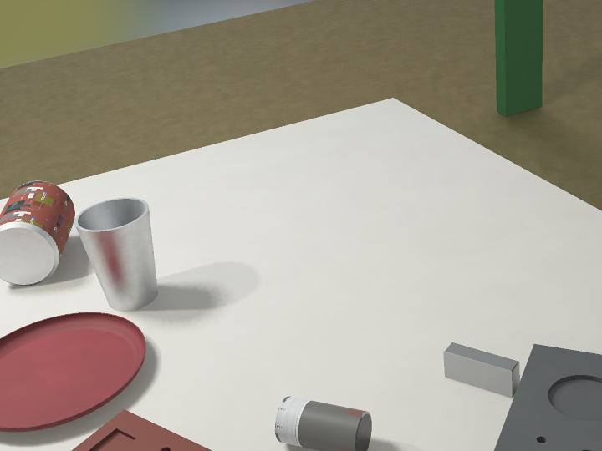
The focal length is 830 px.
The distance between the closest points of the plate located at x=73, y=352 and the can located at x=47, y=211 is 90 mm.
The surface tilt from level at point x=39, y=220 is 39°.
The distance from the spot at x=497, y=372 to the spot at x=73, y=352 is 365 mm.
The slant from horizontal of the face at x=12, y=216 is 4°.
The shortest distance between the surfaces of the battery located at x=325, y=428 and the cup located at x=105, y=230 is 234 mm.
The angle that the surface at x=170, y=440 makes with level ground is 0°.
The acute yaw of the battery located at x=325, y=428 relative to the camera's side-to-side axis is 24°.
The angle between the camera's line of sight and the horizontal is 27°.
